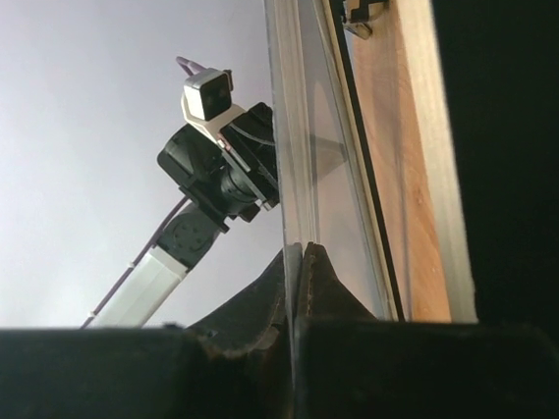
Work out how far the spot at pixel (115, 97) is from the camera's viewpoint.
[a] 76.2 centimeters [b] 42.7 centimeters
[a] 76.2 centimeters
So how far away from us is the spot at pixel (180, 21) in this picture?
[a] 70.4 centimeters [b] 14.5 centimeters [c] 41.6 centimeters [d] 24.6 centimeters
[a] 70.4 centimeters
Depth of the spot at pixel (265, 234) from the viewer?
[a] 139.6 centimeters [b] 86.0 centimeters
[b] 86.0 centimeters
